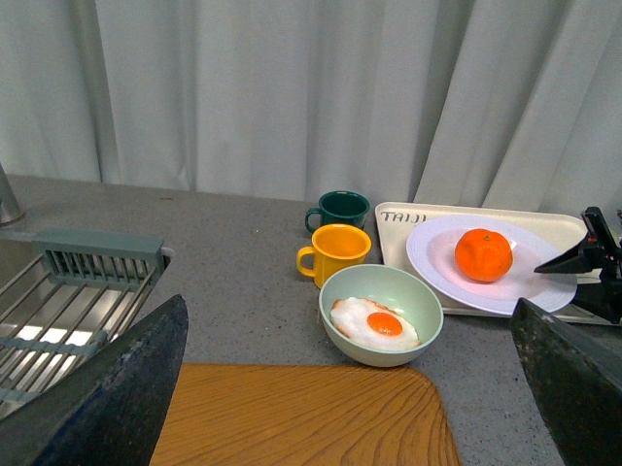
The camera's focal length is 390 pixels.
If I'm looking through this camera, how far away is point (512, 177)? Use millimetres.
653 millimetres
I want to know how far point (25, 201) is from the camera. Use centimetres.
68.8 centimetres
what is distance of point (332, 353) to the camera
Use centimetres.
43.1 centimetres
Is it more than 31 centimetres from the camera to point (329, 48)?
yes
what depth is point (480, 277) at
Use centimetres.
52.6 centimetres
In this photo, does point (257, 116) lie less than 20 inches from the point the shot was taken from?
no
